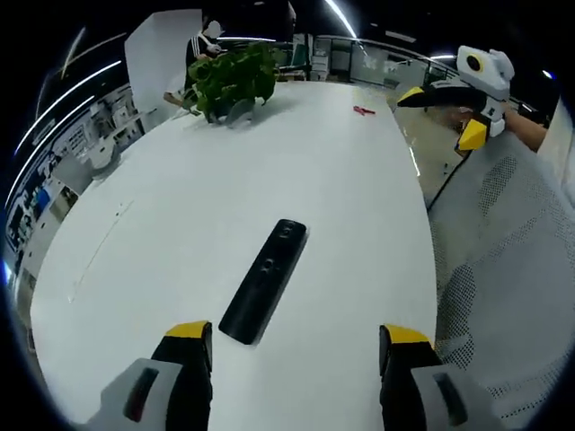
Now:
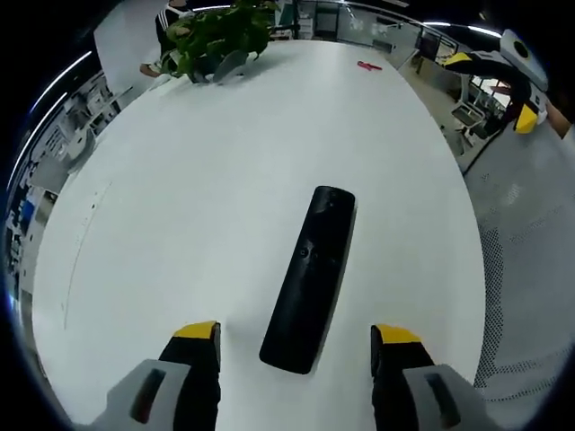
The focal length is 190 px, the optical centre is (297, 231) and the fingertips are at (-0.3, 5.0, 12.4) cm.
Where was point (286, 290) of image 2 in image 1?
[246, 288]
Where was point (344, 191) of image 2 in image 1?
[298, 223]
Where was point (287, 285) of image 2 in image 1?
[247, 285]
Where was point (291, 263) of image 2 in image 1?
[249, 272]
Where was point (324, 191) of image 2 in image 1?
[283, 223]
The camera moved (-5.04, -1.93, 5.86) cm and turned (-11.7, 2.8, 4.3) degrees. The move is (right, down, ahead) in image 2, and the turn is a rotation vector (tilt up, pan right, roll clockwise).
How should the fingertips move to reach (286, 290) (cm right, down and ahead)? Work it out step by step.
Same point in image 1: (246, 288)
Lens distortion: small
With the camera's turn undone = (246, 288) rotated by (11.7, -2.8, -4.3) degrees = (241, 252)
Disparity in x = 241 - 286 = -45 px
Pixels from centre = 241 - 297 = -56 px
Depth = (focal length · move right - pixels from centre · move ahead) / disparity = (190 · (-5.04) - (-56) · 5.86) / (-45) = (-957.6 - (-328.16)) / (-45) = -629.44 / (-45) = 14.0 cm
Right of the camera ≈ -0.8 cm
Down from the camera ≈ 4.5 cm
From the fingertips = (right, down, depth) - fingertips = (-0.8, 4.5, 14.0) - (-0.3, 5.0, 12.4) = (-0.5, -0.5, 1.6) cm
Is that point where the fingertips would close? no
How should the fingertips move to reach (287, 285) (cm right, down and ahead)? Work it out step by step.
Same point in image 1: (247, 285)
Lens distortion: small
With the camera's turn undone = (247, 285) rotated by (11.7, -2.8, -4.3) degrees = (242, 249)
Disparity in x = 242 - 287 = -45 px
Pixels from centre = 242 - 297 = -55 px
Depth = (focal length · move right - pixels from centre · move ahead) / disparity = (190 · (-5.04) - (-55) · 5.86) / (-45) = (-957.6 - (-322.3)) / (-45) = -635.3 / (-45) = 14.1 cm
Right of the camera = (x - centre x) · depth / focal length = (287 - 297) · 14.1 / 190 = -0.7 cm
Down from the camera = (y - centre y) · depth / focal length = (285 - 231) · 14.1 / 190 = 4.0 cm
From the fingertips = (right, down, depth) - fingertips = (-0.7, 4.0, 14.1) - (-0.3, 5.0, 12.4) = (-0.4, -1.0, 1.7) cm
Is that point where the fingertips would close? no
